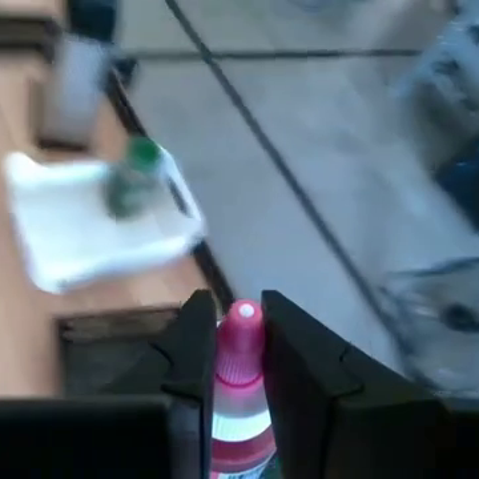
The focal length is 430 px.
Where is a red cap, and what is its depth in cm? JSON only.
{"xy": [241, 334], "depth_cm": 9.2}
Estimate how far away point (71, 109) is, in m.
0.530
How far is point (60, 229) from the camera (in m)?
0.520
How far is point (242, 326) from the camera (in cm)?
9.2
